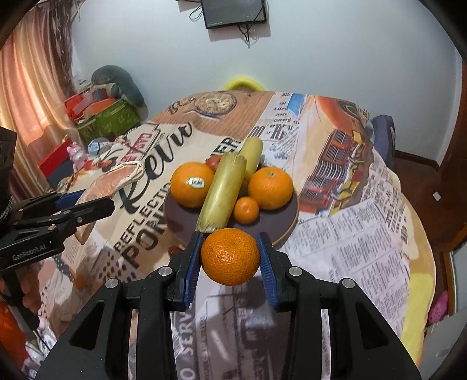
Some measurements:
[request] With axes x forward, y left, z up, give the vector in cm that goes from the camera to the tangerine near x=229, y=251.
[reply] (9.8, -0.1, -3.2)
